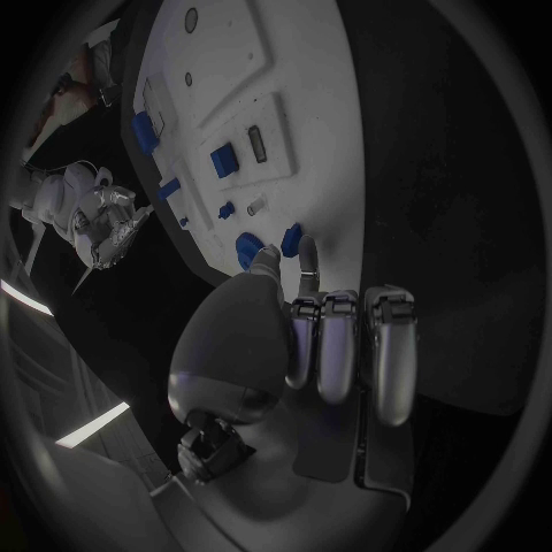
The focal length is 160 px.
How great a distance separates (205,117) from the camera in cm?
11.1

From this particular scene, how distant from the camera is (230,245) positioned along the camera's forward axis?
0.845ft

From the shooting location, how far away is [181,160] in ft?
0.590

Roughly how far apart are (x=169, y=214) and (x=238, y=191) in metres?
0.392

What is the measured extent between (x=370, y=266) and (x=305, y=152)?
0.098m

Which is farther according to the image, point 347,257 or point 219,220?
point 219,220

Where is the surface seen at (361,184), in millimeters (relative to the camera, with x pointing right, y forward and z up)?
(57, 90, 51)

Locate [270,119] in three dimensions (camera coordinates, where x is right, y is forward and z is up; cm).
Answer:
(-0.5, 8.7, 8.9)

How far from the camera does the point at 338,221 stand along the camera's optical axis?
118 millimetres

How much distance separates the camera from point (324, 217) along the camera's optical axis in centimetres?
12.4

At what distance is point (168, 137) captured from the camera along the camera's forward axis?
0.170m

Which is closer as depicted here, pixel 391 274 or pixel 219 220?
pixel 391 274

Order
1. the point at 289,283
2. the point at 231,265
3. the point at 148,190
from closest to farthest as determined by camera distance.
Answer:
the point at 289,283 → the point at 231,265 → the point at 148,190

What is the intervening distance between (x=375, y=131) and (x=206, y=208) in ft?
0.788

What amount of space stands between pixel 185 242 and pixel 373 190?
0.518 metres

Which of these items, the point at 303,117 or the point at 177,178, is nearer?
the point at 303,117

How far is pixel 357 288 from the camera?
5.76 inches

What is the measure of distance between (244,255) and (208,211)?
0.096m

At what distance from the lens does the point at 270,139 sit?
0.321 feet

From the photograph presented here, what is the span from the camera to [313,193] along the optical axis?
117mm

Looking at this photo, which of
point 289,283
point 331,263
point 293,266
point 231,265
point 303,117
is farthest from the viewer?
point 231,265

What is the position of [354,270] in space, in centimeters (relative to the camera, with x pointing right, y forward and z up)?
(7.3, 13.7, 0.5)

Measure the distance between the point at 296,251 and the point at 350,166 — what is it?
76 millimetres
